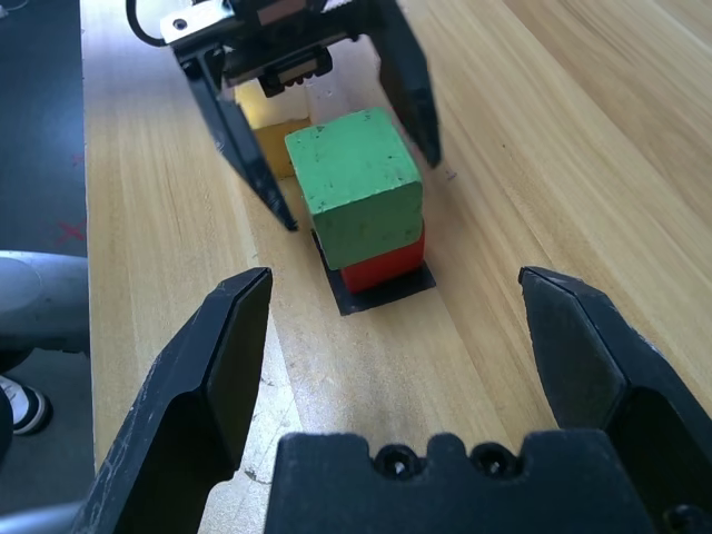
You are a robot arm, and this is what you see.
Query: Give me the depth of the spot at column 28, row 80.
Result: 1.678 metres
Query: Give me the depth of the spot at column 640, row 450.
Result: 0.075 metres
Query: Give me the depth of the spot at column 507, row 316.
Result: 0.198 metres
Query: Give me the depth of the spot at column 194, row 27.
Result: 0.158 metres
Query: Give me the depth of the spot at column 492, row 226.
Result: 0.222 metres
